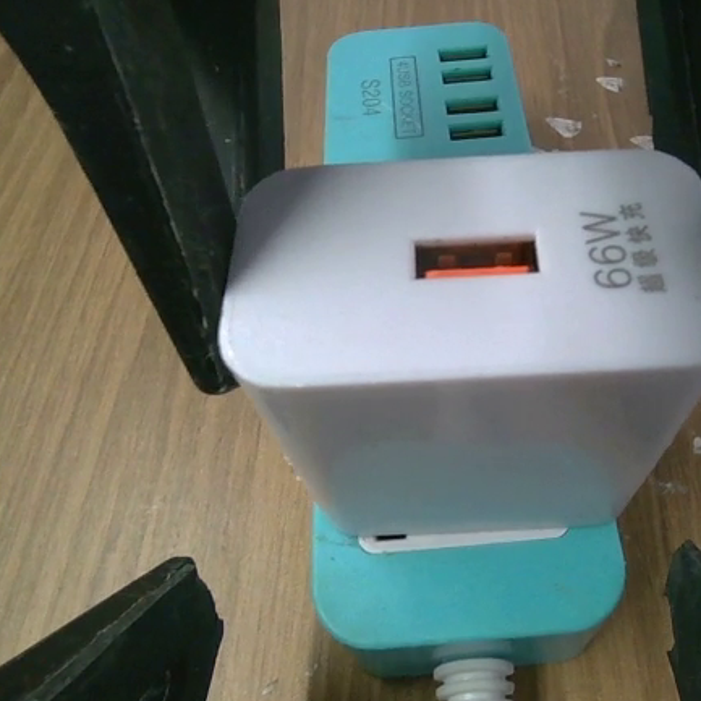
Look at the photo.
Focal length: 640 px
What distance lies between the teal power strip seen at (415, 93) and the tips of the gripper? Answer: Something like 121 mm.
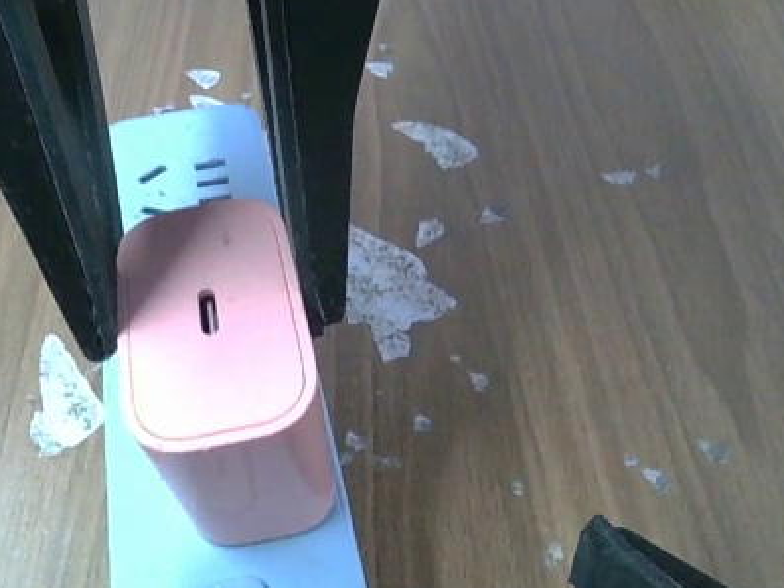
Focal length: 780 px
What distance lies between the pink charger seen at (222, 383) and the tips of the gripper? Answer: Something like 27 mm.
